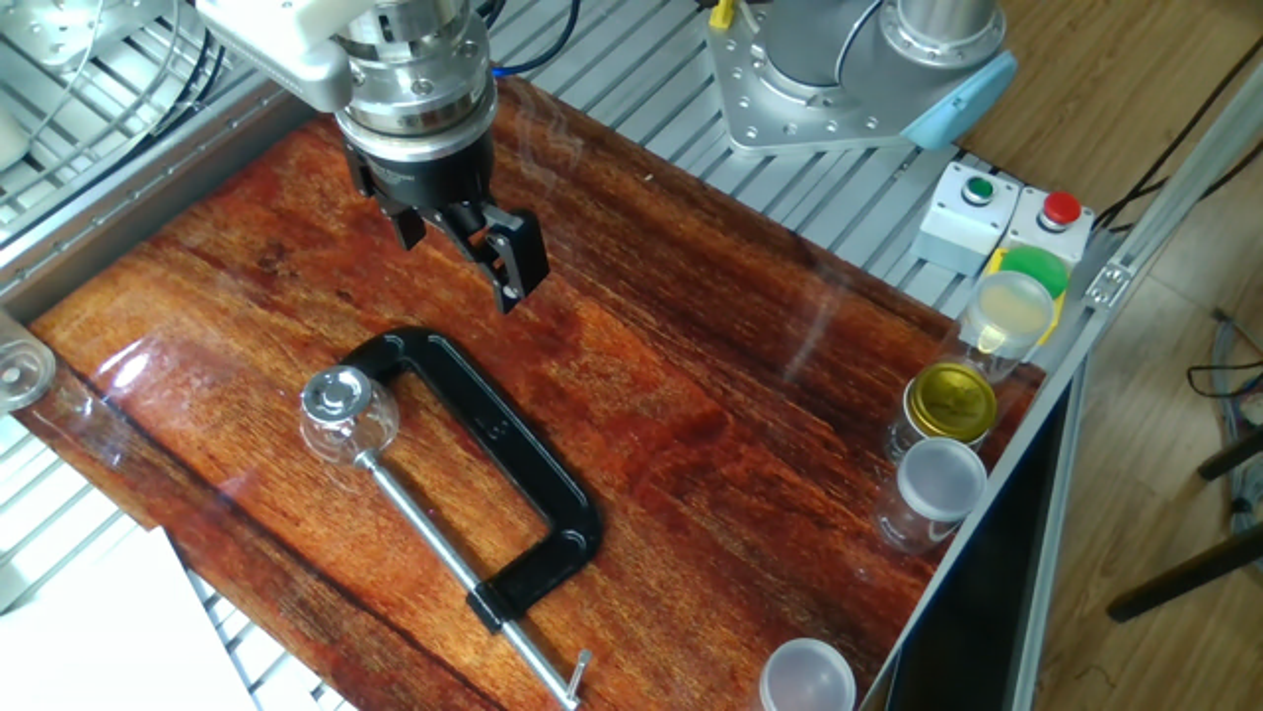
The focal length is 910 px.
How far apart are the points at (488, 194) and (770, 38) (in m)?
0.561
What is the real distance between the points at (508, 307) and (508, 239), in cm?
9.2
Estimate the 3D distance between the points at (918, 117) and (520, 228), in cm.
50.4
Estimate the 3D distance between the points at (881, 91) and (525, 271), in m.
0.490
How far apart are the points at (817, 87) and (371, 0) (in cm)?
67.1
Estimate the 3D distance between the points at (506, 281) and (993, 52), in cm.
53.0
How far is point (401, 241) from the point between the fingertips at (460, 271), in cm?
4.7
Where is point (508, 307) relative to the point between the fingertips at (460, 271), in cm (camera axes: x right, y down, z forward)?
3.7, 2.7, -2.6
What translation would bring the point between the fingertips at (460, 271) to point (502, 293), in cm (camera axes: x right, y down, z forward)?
3.5, 1.8, -4.1
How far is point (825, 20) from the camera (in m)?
0.912
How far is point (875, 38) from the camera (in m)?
0.883
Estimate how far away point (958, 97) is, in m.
0.846
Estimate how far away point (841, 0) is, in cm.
89.5
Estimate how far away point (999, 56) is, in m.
0.850
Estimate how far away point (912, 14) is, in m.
0.809
